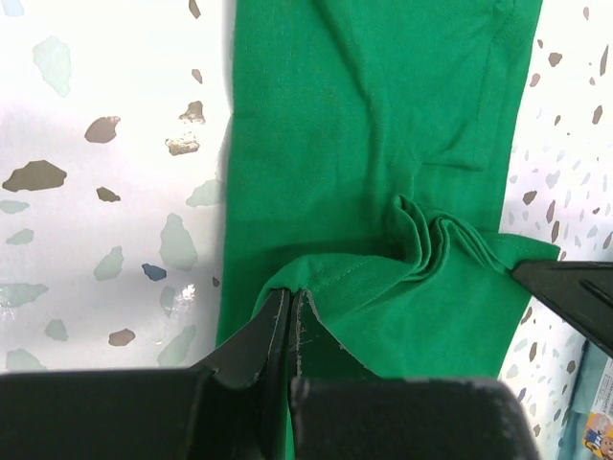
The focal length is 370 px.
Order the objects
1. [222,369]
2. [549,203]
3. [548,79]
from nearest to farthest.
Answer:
[222,369]
[548,79]
[549,203]

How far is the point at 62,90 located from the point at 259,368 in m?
0.13

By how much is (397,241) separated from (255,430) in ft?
0.58

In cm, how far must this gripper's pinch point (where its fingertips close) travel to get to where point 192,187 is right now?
6.6

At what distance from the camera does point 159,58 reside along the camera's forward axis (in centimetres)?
14.9

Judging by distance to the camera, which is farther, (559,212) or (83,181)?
(559,212)

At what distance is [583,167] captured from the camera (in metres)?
0.34

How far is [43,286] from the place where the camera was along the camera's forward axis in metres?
0.14

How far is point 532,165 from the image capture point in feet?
0.98

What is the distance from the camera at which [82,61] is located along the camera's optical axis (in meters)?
0.14

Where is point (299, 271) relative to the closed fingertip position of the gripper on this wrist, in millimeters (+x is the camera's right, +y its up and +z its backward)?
(2, 7, -16)

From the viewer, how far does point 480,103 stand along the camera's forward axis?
0.24m

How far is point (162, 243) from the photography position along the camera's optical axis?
163 mm

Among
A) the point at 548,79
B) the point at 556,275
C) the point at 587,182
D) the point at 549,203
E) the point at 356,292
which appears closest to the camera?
the point at 356,292

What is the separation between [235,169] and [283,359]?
11.0 centimetres

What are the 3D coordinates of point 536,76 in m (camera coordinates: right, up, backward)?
(0.169, 0.118, -0.278)

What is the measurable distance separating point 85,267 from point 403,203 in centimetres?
16.4

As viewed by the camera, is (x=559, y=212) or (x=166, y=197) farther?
(x=559, y=212)

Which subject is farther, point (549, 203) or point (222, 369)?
point (549, 203)

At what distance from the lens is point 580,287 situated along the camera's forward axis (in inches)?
8.36

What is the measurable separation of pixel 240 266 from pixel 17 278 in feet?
0.29

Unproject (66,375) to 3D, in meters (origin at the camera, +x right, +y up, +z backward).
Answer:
(-0.022, -0.013, -0.033)

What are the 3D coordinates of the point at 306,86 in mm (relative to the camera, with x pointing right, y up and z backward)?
(-3, 70, -178)

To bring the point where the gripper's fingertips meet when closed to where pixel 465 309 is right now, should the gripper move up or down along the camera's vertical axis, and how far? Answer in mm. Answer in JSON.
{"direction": "down", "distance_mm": 25}

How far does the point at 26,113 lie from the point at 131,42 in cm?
4.6

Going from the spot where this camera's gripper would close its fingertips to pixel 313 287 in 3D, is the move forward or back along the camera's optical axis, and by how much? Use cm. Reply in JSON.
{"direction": "forward", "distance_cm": 2.1}

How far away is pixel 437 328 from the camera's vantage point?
23.8 cm
